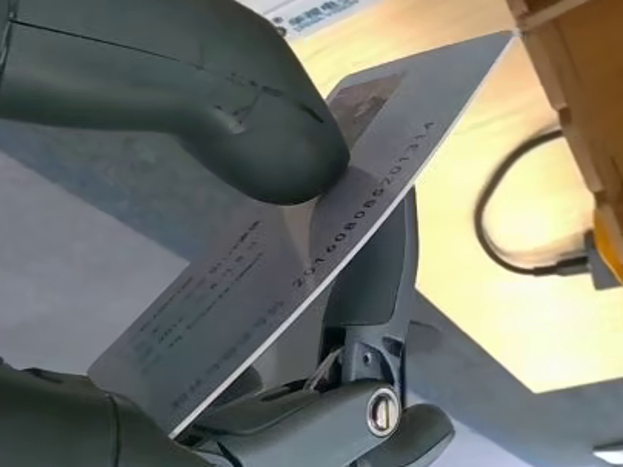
Input: How much distance separates the camera from point x=168, y=188?
Output: 67.8 inches
Input: How much distance separates the camera from point x=499, y=211?
Output: 14.8 inches
Input: How much distance separates the camera from point x=508, y=143?
Output: 13.0 inches
Input: How much distance separates the camera from point x=8, y=152?
Output: 63.8 inches
Input: How much distance separates the camera from point x=429, y=20?
Output: 10.5 inches
Input: How much distance separates the camera from point x=520, y=234?
Output: 15.5 inches
Input: Is point x=443, y=218 in excess of 7 inches from the lens? Return a boolean.
Output: True
